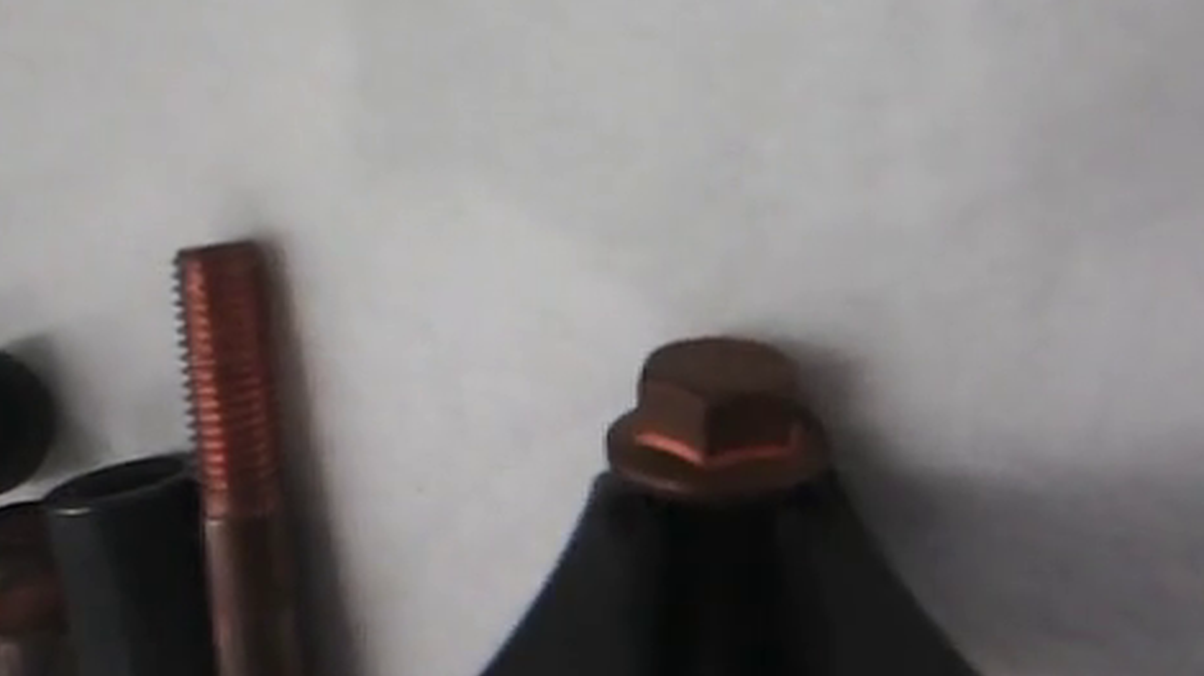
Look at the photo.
> Jaw opening for the bolt at (715, 410)?
A) 1.2 inches
B) 0.7 inches
C) 2.3 inches
D) 4.4 inches
B) 0.7 inches
